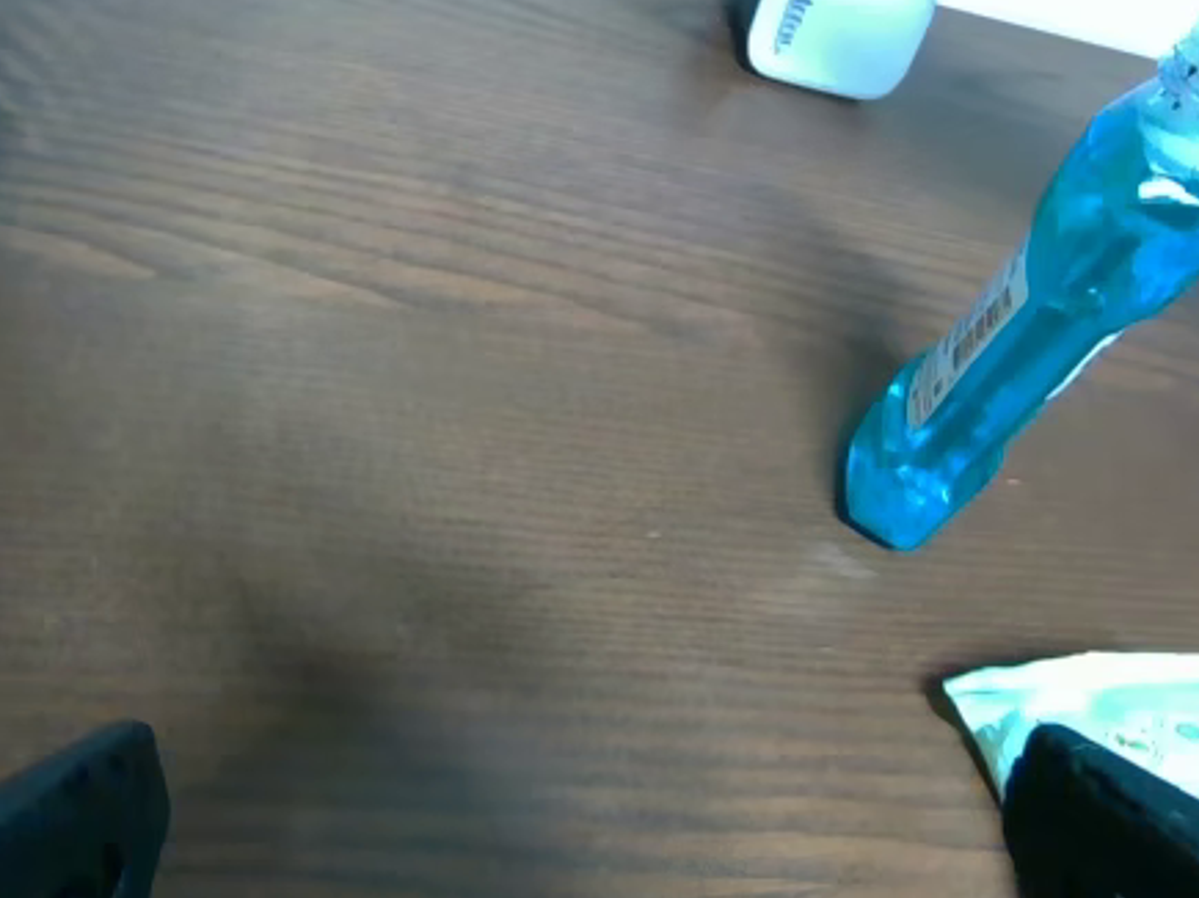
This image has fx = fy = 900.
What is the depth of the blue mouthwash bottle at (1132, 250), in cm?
20.0
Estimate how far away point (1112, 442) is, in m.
0.340
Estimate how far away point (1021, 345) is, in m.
0.222
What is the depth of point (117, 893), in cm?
8.8
